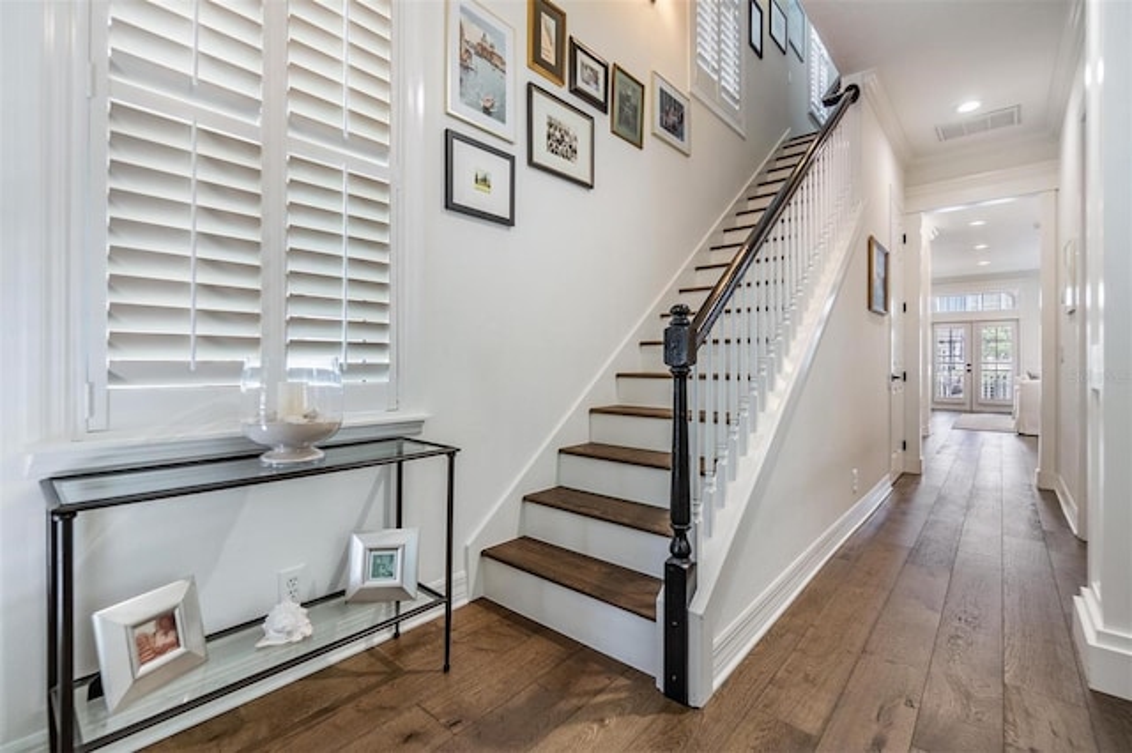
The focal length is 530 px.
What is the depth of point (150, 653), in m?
1.273
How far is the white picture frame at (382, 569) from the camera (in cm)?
176.4
